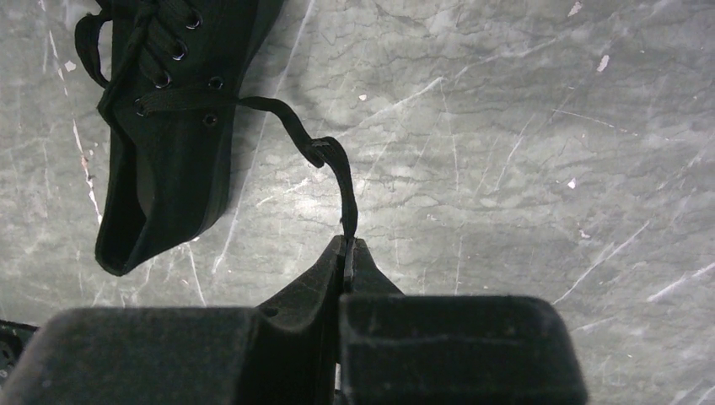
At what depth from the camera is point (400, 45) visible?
0.665 feet

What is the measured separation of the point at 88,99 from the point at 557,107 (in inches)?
11.95

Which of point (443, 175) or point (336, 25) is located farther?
point (443, 175)

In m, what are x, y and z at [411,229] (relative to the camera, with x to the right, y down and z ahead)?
(0.032, 0.019, 0.245)

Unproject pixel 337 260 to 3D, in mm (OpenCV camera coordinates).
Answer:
(-8, 19, 118)

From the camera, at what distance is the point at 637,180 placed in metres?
0.208

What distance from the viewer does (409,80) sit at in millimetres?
209

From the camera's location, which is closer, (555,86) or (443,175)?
(555,86)

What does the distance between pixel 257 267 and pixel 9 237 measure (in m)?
0.234

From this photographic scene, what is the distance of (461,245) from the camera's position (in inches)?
9.58

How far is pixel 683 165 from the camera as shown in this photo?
0.201 m

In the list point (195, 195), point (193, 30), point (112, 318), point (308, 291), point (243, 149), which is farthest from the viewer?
point (243, 149)

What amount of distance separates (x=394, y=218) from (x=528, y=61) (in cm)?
12.1

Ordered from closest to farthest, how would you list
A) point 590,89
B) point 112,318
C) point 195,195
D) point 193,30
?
point 112,318 → point 193,30 → point 590,89 → point 195,195

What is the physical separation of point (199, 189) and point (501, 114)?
0.181m

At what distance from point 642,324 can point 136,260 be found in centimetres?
32.2

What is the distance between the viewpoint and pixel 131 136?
7.14 inches

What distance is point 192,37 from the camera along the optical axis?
172 millimetres

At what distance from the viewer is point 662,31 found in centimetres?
17.9

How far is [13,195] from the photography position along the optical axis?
0.298 m

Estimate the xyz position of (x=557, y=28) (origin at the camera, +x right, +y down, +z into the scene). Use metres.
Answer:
(0.099, -0.088, 0.186)

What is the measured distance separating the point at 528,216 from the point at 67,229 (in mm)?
358

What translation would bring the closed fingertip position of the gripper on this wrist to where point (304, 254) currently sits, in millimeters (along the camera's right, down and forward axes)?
(-38, 21, 119)

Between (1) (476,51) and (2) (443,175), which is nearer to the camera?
(1) (476,51)

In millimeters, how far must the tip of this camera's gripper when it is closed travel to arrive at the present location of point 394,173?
94

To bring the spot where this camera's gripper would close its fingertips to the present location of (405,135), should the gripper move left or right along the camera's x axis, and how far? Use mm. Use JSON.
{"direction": "right", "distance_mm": 31}

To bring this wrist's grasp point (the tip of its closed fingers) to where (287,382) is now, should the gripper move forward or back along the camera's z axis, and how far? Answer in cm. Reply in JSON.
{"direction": "back", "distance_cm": 9.9}
